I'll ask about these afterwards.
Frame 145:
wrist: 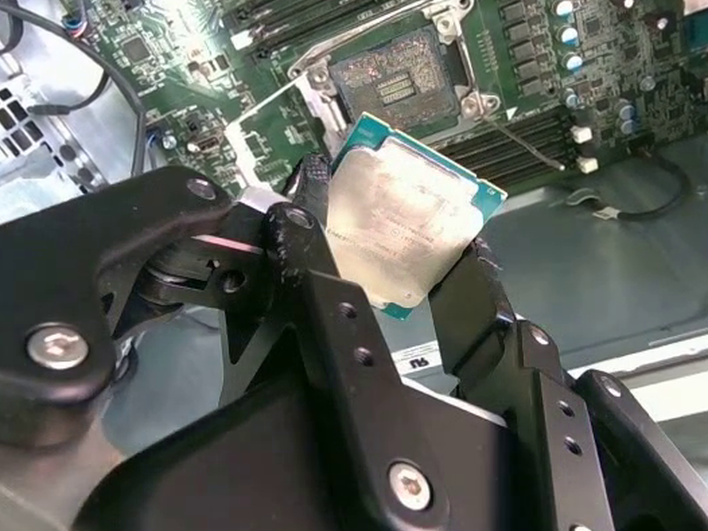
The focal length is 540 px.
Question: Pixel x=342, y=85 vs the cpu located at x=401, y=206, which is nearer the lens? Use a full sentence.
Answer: Of pixel x=342, y=85 and the cpu located at x=401, y=206, the shallower in depth is the cpu located at x=401, y=206.

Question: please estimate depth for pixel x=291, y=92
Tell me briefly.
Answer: The camera depth at pixel x=291, y=92 is 29.5 cm.

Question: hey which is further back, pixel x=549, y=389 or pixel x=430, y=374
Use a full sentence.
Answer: Comparing pixel x=430, y=374 and pixel x=549, y=389, the more distant object is pixel x=430, y=374.

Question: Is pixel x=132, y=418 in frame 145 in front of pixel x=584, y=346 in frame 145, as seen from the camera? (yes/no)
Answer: no

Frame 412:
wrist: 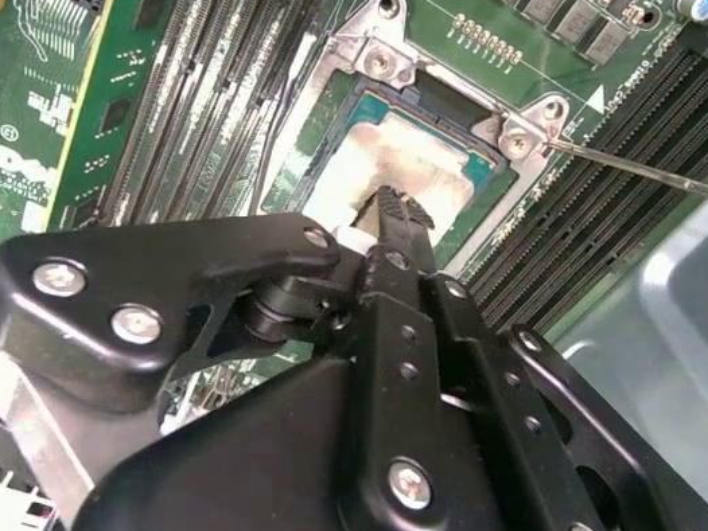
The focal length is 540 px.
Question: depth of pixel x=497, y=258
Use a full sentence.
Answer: From where the picture was taken, pixel x=497, y=258 is about 18.1 cm away.

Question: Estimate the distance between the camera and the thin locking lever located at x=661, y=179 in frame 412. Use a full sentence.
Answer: Seen from the camera, the thin locking lever located at x=661, y=179 in frame 412 lies at a depth of 11.4 cm.

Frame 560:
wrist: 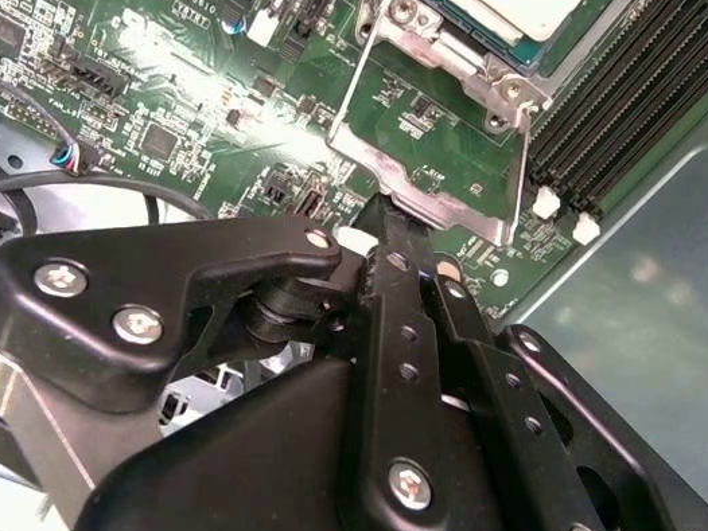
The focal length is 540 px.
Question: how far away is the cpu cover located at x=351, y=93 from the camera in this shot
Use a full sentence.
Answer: Relative to the camera, the cpu cover located at x=351, y=93 sits at a depth of 18.2 cm.

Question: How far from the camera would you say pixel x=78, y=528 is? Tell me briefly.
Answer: The picture puts pixel x=78, y=528 at a depth of 5.1 cm.

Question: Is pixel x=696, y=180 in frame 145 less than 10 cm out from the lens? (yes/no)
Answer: no

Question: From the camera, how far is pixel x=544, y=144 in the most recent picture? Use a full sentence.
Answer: Pixel x=544, y=144 in the most recent picture sits 19.4 cm from the camera.

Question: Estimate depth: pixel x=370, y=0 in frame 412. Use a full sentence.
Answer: Pixel x=370, y=0 in frame 412 lies at roughly 13.6 cm from the camera.

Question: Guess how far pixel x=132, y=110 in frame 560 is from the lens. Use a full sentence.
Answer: Measured from the camera, pixel x=132, y=110 in frame 560 is 19.1 cm away.

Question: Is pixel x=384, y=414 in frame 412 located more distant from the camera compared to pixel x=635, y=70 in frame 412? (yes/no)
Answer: no

